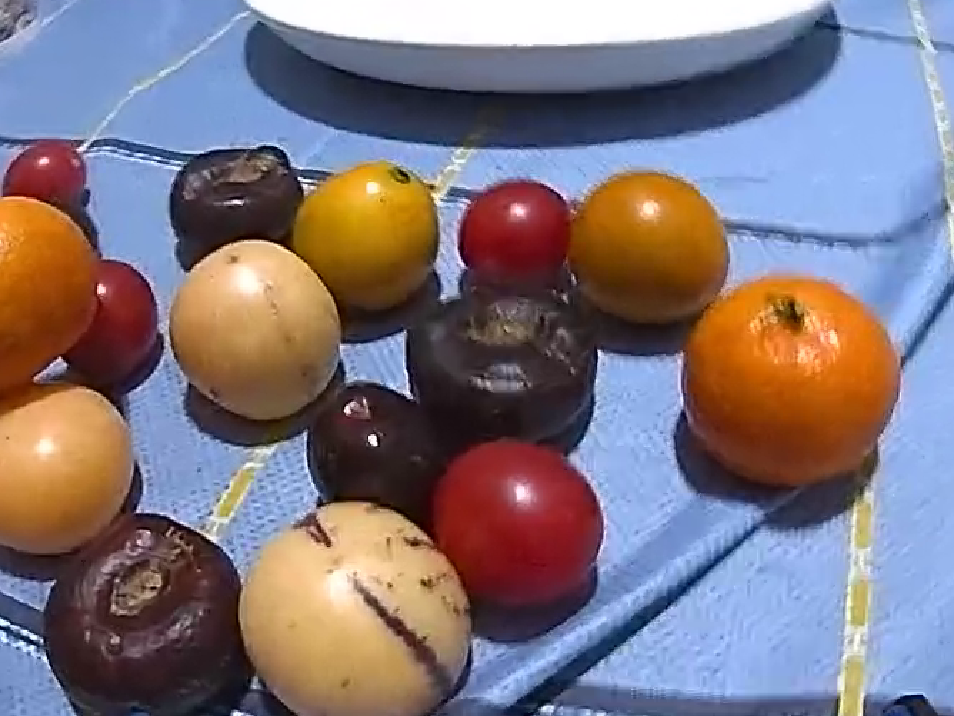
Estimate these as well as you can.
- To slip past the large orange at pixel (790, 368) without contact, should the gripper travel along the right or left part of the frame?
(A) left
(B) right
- A
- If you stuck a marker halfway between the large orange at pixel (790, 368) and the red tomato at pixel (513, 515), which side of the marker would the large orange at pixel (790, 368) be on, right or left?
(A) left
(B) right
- B
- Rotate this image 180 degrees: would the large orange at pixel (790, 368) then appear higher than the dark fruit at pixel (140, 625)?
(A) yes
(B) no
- B
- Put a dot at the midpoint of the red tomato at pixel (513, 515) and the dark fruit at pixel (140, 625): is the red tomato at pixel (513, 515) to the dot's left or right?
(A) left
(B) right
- B
